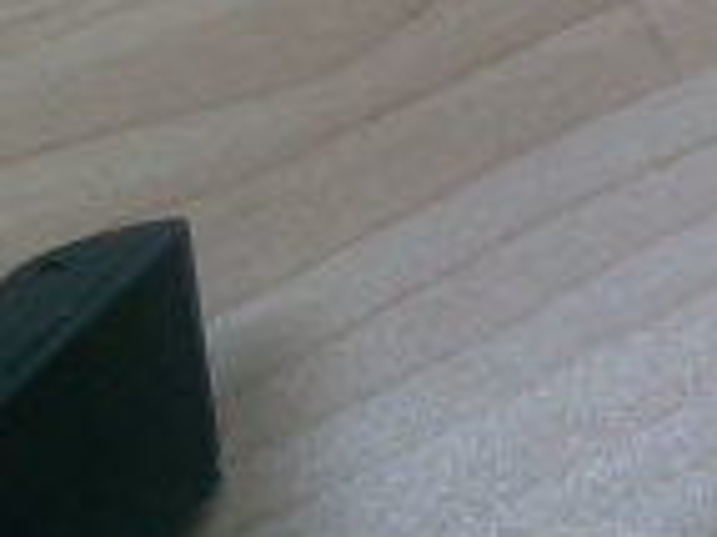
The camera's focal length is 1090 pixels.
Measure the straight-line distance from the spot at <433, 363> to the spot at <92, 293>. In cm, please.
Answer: 3.9 cm
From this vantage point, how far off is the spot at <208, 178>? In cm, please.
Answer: 12.1 cm
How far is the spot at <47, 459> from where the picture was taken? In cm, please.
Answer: 7.4 cm
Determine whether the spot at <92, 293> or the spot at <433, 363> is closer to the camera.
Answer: the spot at <92, 293>
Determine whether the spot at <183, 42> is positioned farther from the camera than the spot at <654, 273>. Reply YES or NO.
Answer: YES
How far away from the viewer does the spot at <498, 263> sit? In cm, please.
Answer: 11.1 cm
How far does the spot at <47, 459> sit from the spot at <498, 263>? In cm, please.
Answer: 5.1 cm
